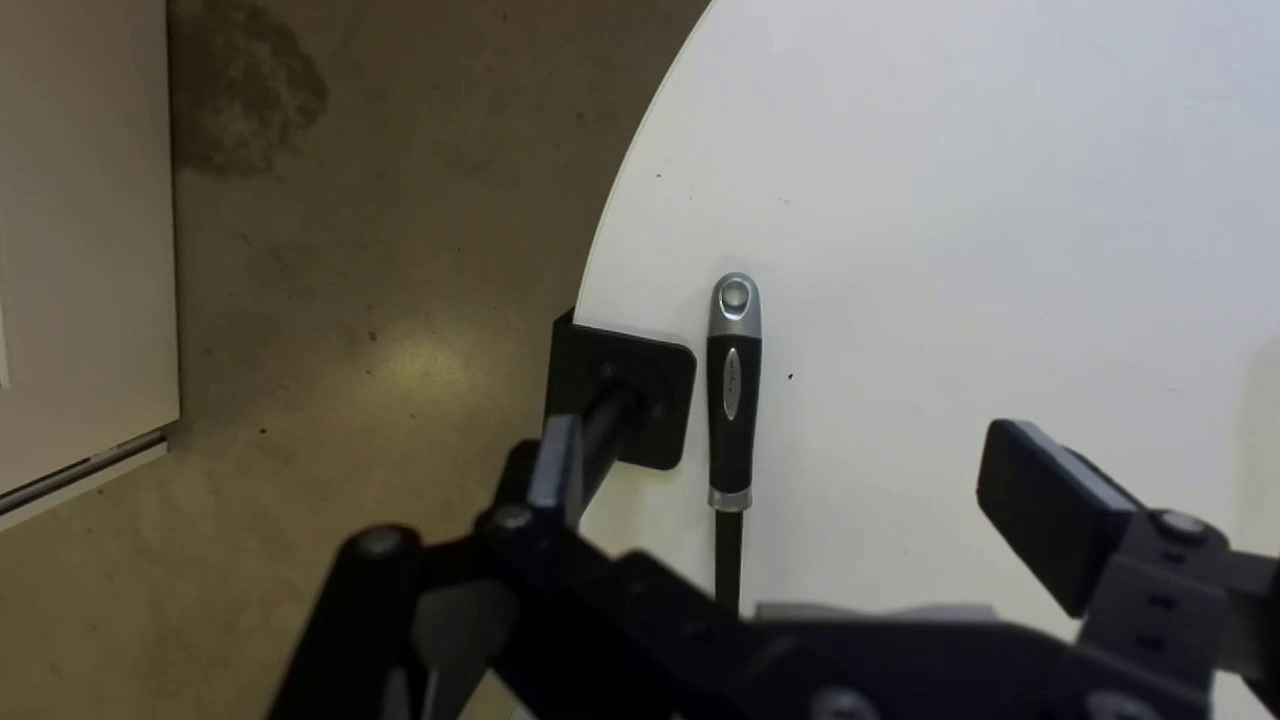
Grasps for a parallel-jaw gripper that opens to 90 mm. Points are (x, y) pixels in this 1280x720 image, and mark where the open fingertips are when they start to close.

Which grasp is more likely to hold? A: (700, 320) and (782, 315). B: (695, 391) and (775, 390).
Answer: B

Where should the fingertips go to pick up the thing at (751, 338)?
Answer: [[695, 438], [774, 443]]

